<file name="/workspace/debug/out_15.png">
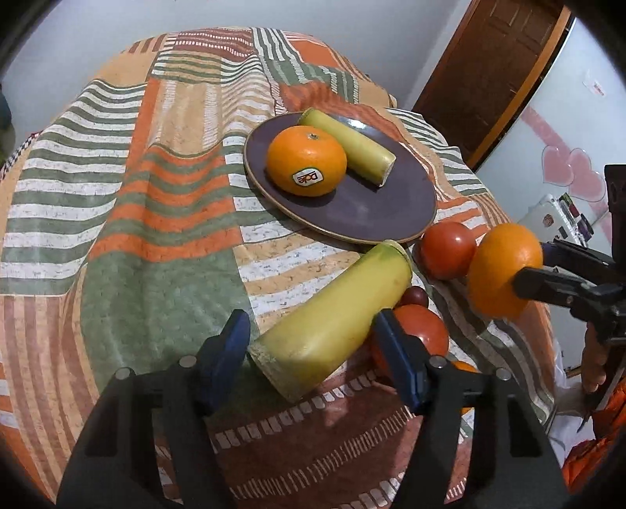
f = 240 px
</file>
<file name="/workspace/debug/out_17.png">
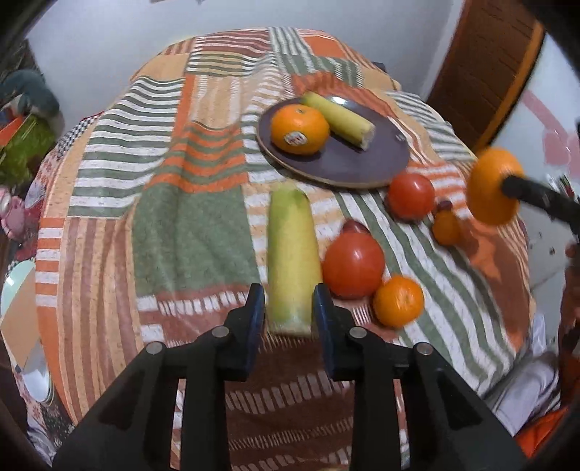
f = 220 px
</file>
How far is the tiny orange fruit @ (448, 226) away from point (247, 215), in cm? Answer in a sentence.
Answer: The real-world distance between the tiny orange fruit @ (448, 226) and point (247, 215) is approximately 18.6cm.
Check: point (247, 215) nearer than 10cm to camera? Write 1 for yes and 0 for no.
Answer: 0
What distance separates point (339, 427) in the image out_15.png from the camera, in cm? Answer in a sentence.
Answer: The distance between the lens and point (339, 427) in the image out_15.png is 10.2cm.
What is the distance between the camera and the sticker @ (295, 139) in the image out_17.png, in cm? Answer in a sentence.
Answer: The range from the camera to the sticker @ (295, 139) in the image out_17.png is 20.7cm.
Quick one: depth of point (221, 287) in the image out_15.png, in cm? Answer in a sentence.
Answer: The image puts point (221, 287) in the image out_15.png at a depth of 13.4cm.
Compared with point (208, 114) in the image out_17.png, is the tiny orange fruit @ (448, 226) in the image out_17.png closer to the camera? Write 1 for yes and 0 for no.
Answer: 1
